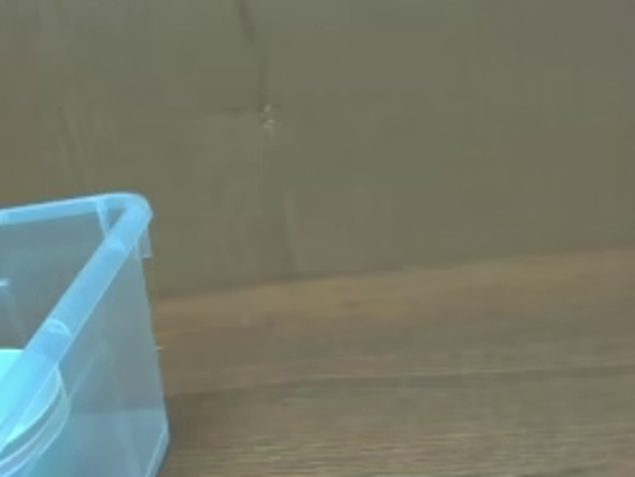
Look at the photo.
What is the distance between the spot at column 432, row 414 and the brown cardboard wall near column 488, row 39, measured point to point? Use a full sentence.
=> The Euclidean distance from the spot at column 432, row 414 to the brown cardboard wall near column 488, row 39 measures 260 mm.
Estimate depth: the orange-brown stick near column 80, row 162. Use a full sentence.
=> I don't see an orange-brown stick.
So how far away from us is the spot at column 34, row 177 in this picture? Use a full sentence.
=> The spot at column 34, row 177 is at a depth of 630 mm.
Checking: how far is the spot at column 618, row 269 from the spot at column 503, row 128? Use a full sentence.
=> The vector from the spot at column 618, row 269 to the spot at column 503, row 128 has a length of 124 mm.
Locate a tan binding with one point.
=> I'd need a view that shows the tan binding, and this one doesn't.
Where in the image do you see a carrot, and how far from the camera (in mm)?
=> I don't see any carrot in this image.
